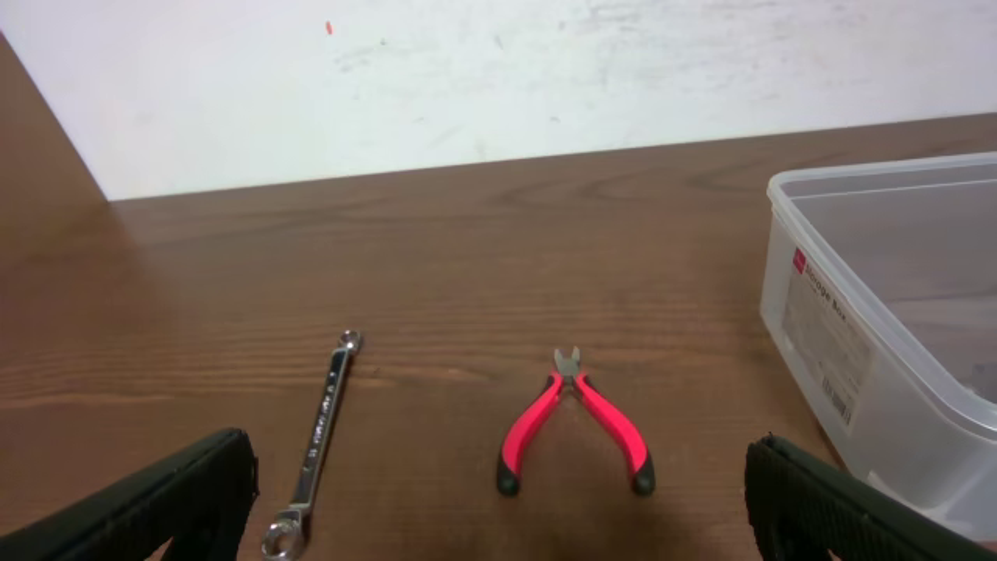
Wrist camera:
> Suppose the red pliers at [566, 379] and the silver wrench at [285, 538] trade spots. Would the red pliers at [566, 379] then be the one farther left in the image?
yes
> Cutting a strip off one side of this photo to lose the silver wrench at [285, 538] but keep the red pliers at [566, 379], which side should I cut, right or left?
left
